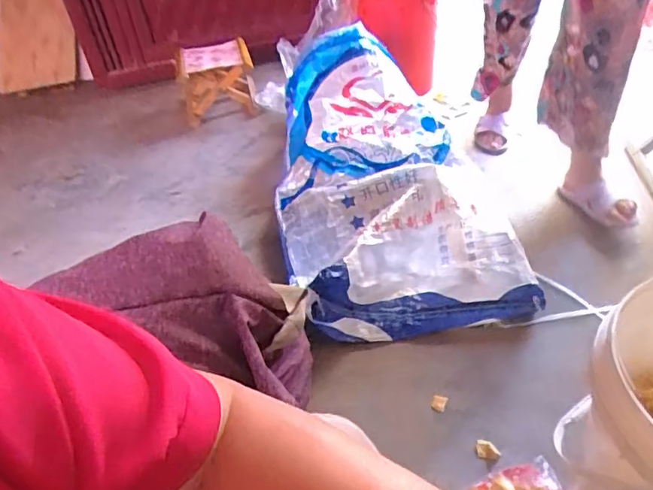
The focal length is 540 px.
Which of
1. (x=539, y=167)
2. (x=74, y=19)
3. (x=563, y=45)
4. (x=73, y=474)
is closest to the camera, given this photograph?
(x=73, y=474)

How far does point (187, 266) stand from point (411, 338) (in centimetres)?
46.0

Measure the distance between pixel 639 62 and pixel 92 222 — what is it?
6.319 ft

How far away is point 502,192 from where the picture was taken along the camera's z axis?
1404 millimetres

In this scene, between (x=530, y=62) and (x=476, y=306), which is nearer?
(x=476, y=306)

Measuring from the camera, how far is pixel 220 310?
0.750m

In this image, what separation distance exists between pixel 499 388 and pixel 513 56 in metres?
0.847

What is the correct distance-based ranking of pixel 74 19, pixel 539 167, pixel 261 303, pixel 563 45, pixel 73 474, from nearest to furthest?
1. pixel 73 474
2. pixel 261 303
3. pixel 563 45
4. pixel 539 167
5. pixel 74 19

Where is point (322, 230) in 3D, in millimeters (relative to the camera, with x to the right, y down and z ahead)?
(-9, -30, 1123)

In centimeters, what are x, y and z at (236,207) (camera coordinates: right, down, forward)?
(-24.4, -10.1, 147.8)

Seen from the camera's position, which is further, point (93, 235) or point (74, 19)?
point (74, 19)

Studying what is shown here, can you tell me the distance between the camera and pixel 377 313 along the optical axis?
104.1 cm

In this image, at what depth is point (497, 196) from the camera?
4.614ft

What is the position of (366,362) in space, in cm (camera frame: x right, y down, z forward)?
(7.2, 21.0, 97.2)

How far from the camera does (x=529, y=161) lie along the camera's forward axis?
1418 mm

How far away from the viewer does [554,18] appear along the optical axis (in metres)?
1.282

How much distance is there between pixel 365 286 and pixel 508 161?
663mm

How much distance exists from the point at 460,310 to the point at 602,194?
448 mm

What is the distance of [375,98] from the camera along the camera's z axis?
1310mm

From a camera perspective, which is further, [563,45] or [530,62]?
[530,62]

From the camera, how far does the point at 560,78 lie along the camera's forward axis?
1.184m

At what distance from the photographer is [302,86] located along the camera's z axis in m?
1.427

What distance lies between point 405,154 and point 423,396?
0.590 m
